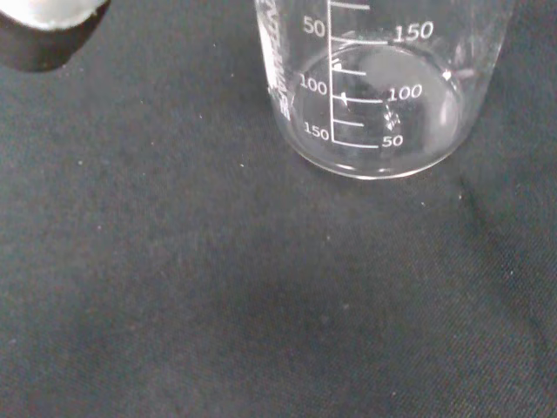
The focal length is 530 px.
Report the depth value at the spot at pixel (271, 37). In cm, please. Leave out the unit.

13.0

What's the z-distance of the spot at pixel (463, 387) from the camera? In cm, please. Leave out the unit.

12.3

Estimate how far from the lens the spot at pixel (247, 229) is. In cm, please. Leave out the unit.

15.1

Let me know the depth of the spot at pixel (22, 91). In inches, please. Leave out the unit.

7.5

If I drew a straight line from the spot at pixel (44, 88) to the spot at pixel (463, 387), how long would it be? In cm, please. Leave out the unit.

16.4

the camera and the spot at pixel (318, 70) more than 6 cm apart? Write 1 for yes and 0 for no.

1

